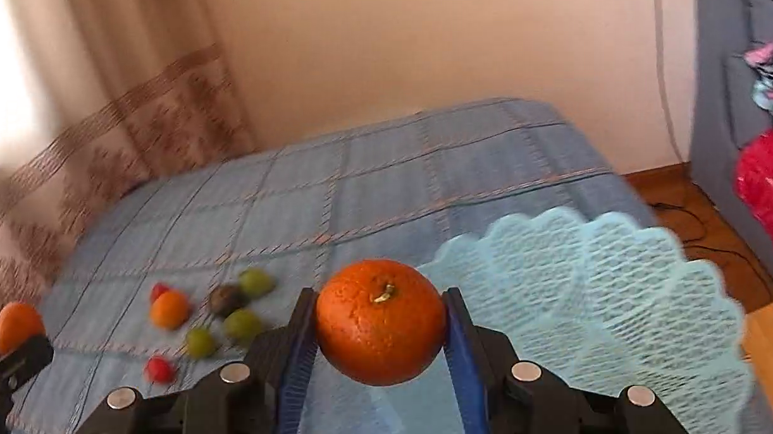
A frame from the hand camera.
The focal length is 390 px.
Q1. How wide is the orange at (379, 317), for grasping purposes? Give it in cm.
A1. That'd be about 3.5 centimeters.

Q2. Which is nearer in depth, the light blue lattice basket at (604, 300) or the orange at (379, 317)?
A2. Closer: the orange

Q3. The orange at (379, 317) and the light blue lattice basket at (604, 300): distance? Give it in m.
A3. About 0.216 meters apart.

